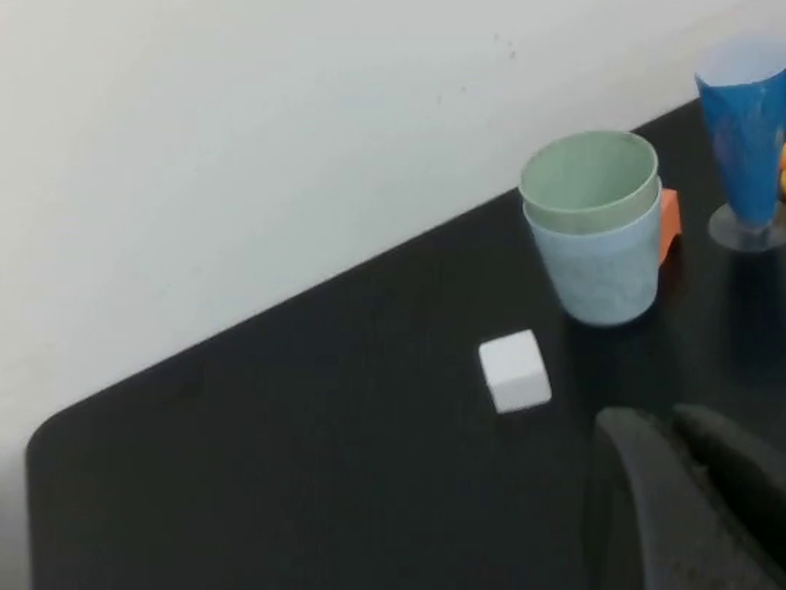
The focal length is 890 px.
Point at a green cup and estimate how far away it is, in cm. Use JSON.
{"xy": [590, 181], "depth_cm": 57.6}
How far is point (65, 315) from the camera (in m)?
0.654
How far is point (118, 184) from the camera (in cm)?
61.4
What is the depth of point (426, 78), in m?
0.654
